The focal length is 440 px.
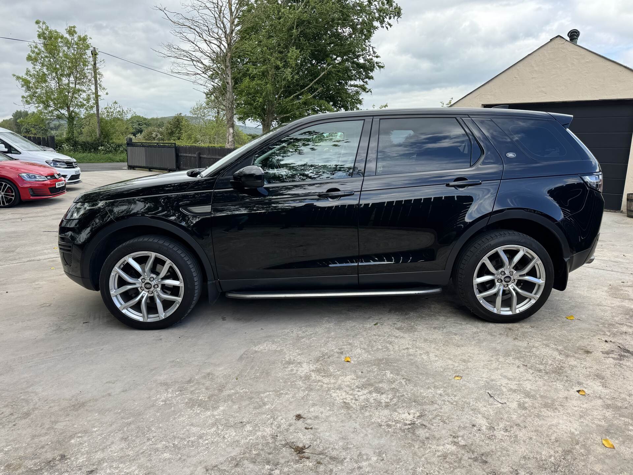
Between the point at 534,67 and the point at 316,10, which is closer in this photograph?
the point at 534,67

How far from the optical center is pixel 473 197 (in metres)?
3.68

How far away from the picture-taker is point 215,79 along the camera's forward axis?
25125 mm

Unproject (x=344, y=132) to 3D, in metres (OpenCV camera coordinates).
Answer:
(0.23, -0.90, 3.74)

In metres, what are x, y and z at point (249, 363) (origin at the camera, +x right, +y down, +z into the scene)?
(-0.48, 0.90, 3.16)

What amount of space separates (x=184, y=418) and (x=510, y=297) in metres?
2.82

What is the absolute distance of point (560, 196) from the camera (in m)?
3.71

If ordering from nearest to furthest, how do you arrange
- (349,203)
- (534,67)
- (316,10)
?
1. (349,203)
2. (534,67)
3. (316,10)

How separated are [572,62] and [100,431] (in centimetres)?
1265

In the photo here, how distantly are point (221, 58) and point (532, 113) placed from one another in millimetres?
22984

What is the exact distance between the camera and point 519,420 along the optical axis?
2.49 metres

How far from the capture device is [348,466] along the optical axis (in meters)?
2.13

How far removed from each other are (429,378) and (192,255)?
2112mm

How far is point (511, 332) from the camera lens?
3684 millimetres

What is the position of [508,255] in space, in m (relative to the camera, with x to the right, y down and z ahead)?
(1.66, 0.15, 3.78)

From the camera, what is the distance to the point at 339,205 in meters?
3.61

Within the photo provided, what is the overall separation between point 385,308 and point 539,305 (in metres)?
1.34

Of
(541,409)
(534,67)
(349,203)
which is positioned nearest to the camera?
(541,409)

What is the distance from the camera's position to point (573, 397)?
2715 millimetres

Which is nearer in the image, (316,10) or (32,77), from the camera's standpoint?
(316,10)

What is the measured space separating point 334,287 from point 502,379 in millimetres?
1476

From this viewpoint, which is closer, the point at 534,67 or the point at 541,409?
the point at 541,409

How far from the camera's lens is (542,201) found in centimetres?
369
